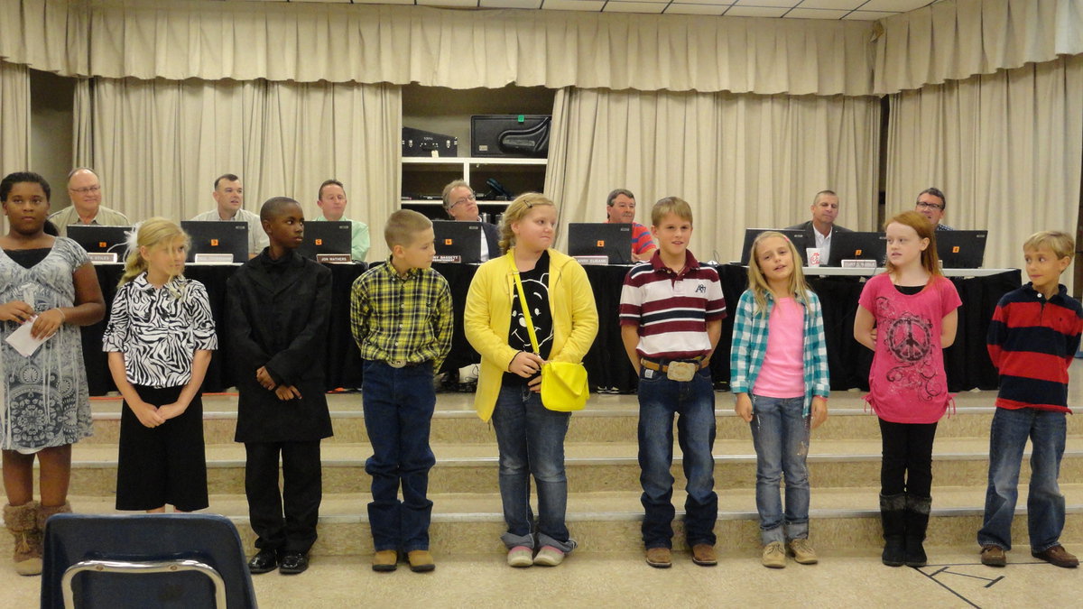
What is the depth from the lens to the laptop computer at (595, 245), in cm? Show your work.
Edge pixels: (567, 242), (632, 244)
Physical size across the view ≈ 34.5 cm
Size in pixels = √((632 - 567)² + (244 - 242)²) = 65 px
Focal length ≈ 860 px
Depth = focal length × physical size / size in pixels = 860 × 34.5 / 65 = 456.5 cm
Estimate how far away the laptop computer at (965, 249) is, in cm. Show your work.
Edge pixels: (936, 248), (985, 248)
Physical size across the view ≈ 27.5 cm
Size in pixels = 985 - 936 = 49 px
Depth = focal length × physical size / size in pixels = 860 × 27.5 / 49 = 482.7 cm
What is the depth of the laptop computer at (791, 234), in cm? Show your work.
Edge pixels: (742, 247), (806, 247)
Physical size across the view ≈ 36.2 cm
Size in pixels = 806 - 742 = 64 px
Depth = focal length × physical size / size in pixels = 860 × 36.2 / 64 = 486.4 cm
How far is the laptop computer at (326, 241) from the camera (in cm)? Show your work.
Edge pixels: (300, 246), (351, 245)
Physical size across the view ≈ 26.8 cm
Size in pixels = √((351 - 300)² + (246 - 245)²) = 51 px
Depth = focal length × physical size / size in pixels = 860 × 26.8 / 51 = 451.9 cm
